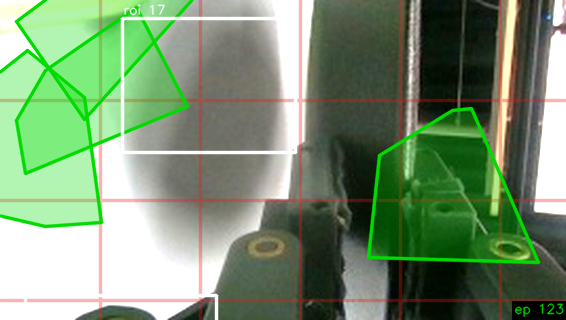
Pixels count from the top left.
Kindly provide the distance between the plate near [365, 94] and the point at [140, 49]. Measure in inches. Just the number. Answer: 4.5
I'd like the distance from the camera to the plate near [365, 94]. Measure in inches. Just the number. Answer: 3.8
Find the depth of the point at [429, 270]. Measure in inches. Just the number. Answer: 3.1
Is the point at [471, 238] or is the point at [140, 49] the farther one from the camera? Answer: point at [140, 49]
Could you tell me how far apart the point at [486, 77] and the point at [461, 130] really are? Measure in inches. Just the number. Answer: 10.2
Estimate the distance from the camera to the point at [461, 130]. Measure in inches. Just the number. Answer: 64.9
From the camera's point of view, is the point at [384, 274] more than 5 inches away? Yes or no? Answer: no
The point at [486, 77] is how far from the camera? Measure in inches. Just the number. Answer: 67.8
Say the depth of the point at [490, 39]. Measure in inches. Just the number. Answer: 66.2
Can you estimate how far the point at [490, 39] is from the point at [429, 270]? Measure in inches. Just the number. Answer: 72.3
